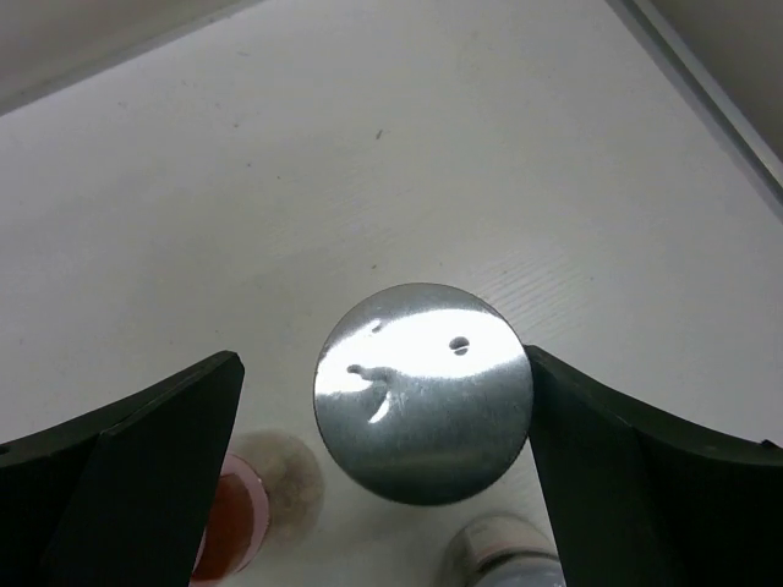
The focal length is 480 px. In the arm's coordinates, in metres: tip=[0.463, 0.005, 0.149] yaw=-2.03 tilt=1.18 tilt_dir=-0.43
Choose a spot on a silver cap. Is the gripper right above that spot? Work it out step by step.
Silver cap: pixel (425, 378)
Where the gripper would land: (377, 360)
Gap right in the picture ≈ 0.015 m
Gap up in the picture ≈ -0.009 m
Picture right, in the arm's axes = (cos(yaw), sin(yaw)) = (cos(-2.03), sin(-2.03)) = (-0.443, -0.896)
Picture up, in the arm's axes = (-sin(yaw), cos(yaw)) = (0.896, -0.443)
Move = gap right × picture right + gap up × picture up = 0.015 × (-0.443, -0.896) + (-0.009) × (0.896, -0.443) = (-0.015, -0.009) m
Target = tip + move = (0.463, 0.005) + (-0.015, -0.009) = (0.448, -0.004) m
Distance to move = √((-0.015)² + (-0.009)²) = 0.017 m
Lined up (within 0.02 m)? 0.017 < 0.02, so yes
